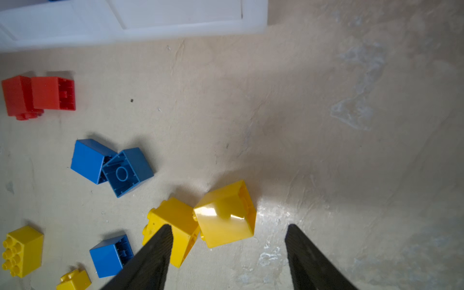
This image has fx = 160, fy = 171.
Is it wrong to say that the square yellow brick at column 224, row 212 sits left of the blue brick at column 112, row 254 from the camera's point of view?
yes
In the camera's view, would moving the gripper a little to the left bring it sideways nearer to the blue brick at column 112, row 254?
yes
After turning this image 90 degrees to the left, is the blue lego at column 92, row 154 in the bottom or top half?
bottom
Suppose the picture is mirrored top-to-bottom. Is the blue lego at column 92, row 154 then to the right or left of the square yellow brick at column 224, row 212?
left
